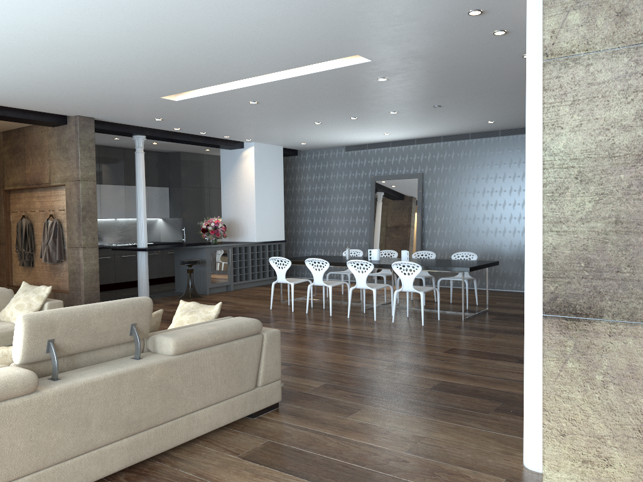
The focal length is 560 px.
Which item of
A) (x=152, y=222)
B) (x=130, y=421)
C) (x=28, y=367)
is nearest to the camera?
(x=28, y=367)

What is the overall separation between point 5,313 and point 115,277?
5.81m

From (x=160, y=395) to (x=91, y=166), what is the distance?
20.3 feet

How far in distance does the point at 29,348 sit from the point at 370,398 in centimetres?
249

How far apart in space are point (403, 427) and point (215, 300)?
253 inches

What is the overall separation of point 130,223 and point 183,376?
995 cm

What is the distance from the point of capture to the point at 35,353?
112 inches

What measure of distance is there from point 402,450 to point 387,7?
3157mm

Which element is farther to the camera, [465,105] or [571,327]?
[465,105]

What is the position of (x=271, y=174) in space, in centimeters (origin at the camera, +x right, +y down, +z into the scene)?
(-107, -143, 1191)

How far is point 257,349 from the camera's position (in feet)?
12.8

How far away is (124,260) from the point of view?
11.6m

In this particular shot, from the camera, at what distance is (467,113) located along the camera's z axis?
8.67 meters

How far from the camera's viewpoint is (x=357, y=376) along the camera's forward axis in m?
4.92

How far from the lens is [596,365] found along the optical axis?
2.12 m

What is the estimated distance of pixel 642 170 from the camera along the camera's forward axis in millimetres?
2003

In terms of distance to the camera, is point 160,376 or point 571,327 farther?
point 160,376

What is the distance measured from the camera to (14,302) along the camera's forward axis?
5718mm

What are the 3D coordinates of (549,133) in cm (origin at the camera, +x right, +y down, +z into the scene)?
(89, -42, 218)

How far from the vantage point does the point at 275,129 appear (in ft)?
32.5

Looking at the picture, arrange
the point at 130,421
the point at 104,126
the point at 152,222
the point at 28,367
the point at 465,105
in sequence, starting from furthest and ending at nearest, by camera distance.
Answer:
the point at 152,222 > the point at 104,126 > the point at 465,105 > the point at 130,421 > the point at 28,367

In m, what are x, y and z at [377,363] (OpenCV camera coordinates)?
(0.54, 1.18, 5.37)

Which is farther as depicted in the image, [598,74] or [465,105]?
[465,105]
